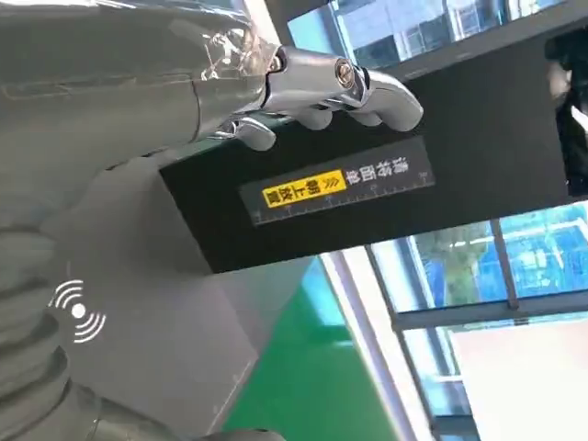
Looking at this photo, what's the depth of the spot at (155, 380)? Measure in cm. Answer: about 40.5 centimetres
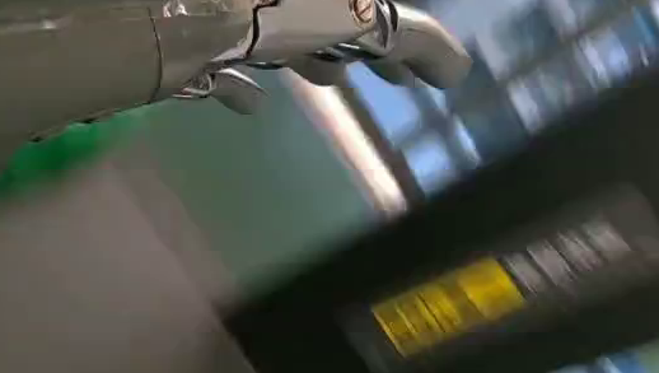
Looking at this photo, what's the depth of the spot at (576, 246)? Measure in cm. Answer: about 30.0 centimetres
